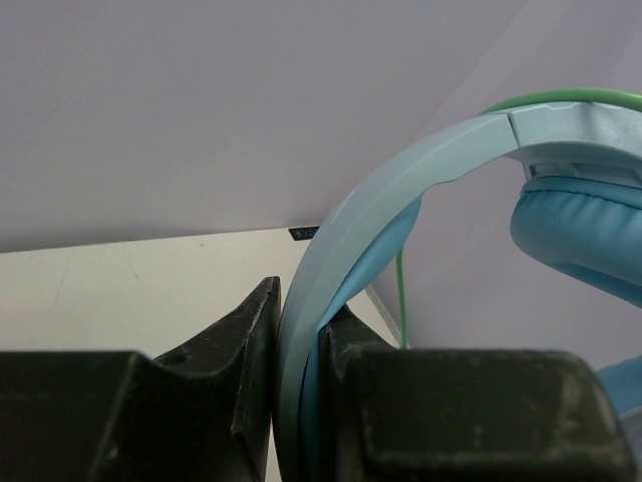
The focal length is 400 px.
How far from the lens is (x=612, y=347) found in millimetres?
600

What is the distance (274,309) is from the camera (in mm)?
116

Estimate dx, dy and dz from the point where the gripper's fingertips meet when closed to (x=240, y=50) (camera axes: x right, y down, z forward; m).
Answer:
(-0.082, -0.247, 0.315)

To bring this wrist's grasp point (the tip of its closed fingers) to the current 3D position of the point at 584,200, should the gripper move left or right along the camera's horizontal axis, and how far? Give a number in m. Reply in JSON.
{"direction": "right", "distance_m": 0.087}

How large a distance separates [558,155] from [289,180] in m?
0.622

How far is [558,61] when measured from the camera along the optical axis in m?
0.610

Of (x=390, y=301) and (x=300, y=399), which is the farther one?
(x=390, y=301)

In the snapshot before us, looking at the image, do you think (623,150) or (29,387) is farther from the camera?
(623,150)

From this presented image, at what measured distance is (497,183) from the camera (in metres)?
0.700

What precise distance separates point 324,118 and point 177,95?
243 mm

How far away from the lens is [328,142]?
0.687m

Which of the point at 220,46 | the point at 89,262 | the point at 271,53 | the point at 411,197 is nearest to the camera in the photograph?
the point at 411,197

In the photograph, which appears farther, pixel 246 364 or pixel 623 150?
pixel 623 150

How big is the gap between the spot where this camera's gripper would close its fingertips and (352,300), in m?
0.677

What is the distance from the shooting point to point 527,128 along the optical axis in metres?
0.100

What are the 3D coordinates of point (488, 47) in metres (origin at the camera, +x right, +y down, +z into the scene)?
(0.305, -0.344, 0.680)

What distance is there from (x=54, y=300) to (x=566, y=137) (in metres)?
0.599

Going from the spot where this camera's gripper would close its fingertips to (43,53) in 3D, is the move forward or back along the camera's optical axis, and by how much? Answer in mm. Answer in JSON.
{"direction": "forward", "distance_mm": 220}

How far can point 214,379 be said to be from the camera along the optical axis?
5.2 cm

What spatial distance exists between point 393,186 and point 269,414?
68 mm

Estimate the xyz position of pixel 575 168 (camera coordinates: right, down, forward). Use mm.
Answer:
(79, -23, 118)

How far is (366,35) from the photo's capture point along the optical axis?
53.6 cm

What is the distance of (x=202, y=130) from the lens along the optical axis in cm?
53.5

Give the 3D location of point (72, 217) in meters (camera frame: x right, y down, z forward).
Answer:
(-0.341, -0.039, 0.553)

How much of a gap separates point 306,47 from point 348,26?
0.063 m

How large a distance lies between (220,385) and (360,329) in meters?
0.046

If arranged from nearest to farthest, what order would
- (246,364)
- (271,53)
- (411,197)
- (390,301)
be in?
(246,364) → (411,197) → (271,53) → (390,301)
